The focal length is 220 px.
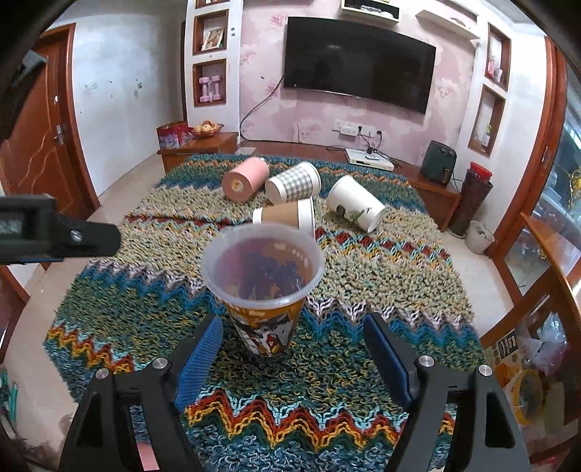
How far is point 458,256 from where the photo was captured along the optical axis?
1.356m

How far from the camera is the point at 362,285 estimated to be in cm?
28.8

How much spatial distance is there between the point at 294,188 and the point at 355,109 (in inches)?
57.31

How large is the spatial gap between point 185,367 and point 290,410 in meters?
0.154

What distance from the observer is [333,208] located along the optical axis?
1.229ft

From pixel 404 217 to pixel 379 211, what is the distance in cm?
12.3

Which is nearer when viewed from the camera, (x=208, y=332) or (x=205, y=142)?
(x=208, y=332)

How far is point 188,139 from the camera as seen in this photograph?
129.3cm

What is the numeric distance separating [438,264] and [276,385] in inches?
12.46

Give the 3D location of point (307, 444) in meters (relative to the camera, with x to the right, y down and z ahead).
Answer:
(0.013, 0.173, 0.153)

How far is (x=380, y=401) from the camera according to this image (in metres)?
0.183

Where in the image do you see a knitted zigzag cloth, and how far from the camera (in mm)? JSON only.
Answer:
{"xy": [145, 289], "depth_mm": 262}

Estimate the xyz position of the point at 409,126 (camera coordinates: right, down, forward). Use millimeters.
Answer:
(901, -1015, 1360)

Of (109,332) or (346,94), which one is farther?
(346,94)

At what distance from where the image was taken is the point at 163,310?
24.3 cm

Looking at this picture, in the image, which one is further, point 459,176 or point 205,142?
point 459,176

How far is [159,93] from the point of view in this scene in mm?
1840

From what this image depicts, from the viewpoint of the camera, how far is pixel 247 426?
0.163 metres
